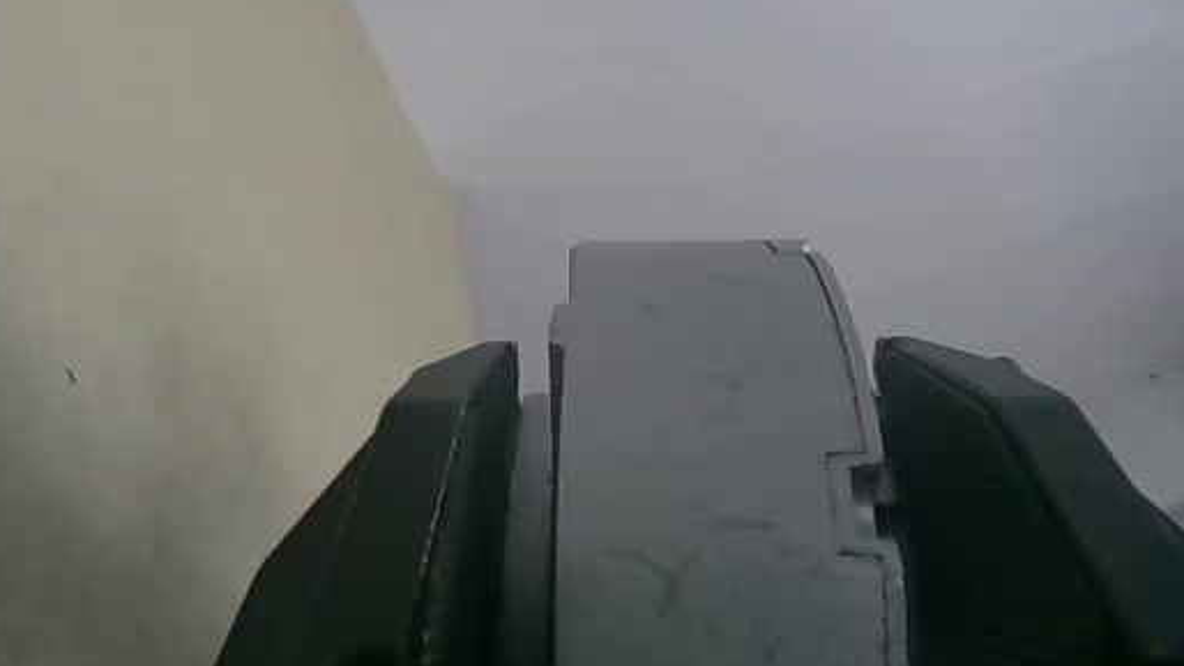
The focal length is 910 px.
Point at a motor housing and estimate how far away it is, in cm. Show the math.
Location: (715, 540)
Endpoints: (553, 539), (890, 539)
Size in pixels = 890 - 553 = 337 px
Actual size ≈ 2.7 cm
Distance = focal length × actual size / size in pixels = 910 × 2.7 / 337 = 7.3 cm
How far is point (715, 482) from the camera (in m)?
0.08
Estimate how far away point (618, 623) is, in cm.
7.0
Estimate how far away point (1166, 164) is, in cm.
88.7
